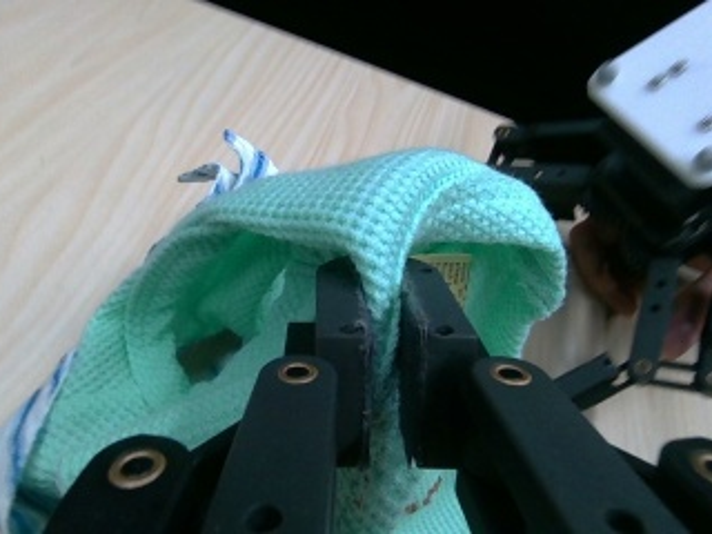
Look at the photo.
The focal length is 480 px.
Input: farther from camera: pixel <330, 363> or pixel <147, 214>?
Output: Farther: pixel <147, 214>
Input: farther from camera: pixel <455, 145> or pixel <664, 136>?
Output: Farther: pixel <455, 145>
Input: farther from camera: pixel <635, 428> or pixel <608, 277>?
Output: Farther: pixel <608, 277>
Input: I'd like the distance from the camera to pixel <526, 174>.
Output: It's roughly 22.9cm from the lens.
